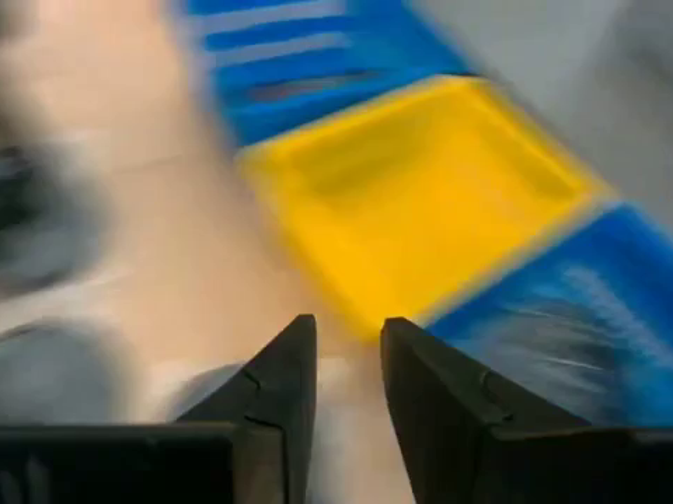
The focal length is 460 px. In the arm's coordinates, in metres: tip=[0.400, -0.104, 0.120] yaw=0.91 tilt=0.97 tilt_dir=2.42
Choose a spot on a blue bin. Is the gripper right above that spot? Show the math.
Blue bin: at (304, 58)
Going straight down, the gripper lands at: (296, 446)
Gap right in the picture ≈ 0.000 m
Gap up in the picture ≈ 0.265 m
Picture right, in the arm's axes = (cos(yaw), sin(yaw)) = (cos(0.91), sin(0.91)) = (0.614, 0.790)
Picture up, in the arm's axes = (-sin(yaw), cos(yaw)) = (-0.790, 0.614)
Move = gap right × picture right + gap up × picture up = 0.000 × (0.614, 0.790) + 0.265 × (-0.790, 0.614) = (-0.209, 0.163) m
Target = tip + move = (0.400, -0.104) + (-0.209, 0.163) = (0.191, 0.059) m
Distance to move = √((-0.209)² + 0.163²) = 0.265 m
Lined up (within 0.02 m)? 0.265 ≥ 0.02, so no
